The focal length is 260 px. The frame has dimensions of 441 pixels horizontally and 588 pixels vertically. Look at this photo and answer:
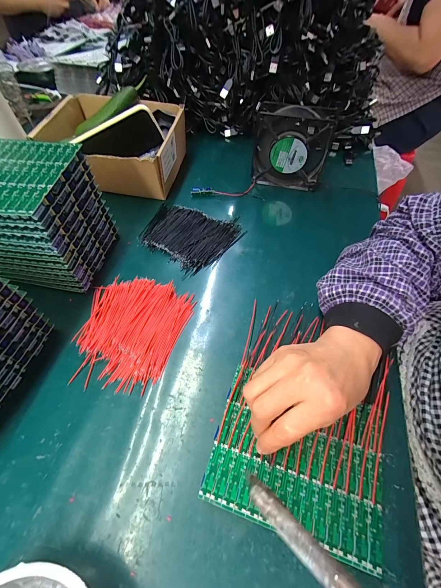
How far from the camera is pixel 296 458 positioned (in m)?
0.24

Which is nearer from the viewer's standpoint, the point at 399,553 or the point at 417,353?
the point at 399,553

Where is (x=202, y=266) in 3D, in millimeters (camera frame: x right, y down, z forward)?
(-27, -40, 383)

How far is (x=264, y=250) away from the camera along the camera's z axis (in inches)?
15.73

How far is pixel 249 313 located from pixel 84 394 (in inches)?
8.48

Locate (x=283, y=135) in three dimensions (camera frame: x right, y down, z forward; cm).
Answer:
(10.1, -25.3, 41.2)

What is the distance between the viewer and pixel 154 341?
0.31m

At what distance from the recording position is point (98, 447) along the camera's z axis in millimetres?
261

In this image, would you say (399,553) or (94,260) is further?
(94,260)

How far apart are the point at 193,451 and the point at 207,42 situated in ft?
2.09

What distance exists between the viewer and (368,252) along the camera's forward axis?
30.3cm

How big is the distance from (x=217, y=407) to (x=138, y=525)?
11.9 centimetres

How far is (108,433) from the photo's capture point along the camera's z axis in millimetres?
268

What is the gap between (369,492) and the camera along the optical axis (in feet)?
0.74

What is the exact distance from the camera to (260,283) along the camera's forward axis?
0.37 meters

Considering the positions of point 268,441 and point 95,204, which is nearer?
point 268,441

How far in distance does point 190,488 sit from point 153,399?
3.59 inches

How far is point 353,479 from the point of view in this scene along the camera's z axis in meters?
0.23

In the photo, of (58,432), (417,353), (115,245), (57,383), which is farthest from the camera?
(115,245)

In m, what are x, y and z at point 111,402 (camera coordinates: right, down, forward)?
(-0.121, 0.120, 0.284)

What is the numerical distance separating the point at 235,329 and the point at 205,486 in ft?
0.54

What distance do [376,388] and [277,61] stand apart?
526 mm

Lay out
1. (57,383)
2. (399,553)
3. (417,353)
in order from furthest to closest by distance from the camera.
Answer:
(417,353) > (57,383) > (399,553)
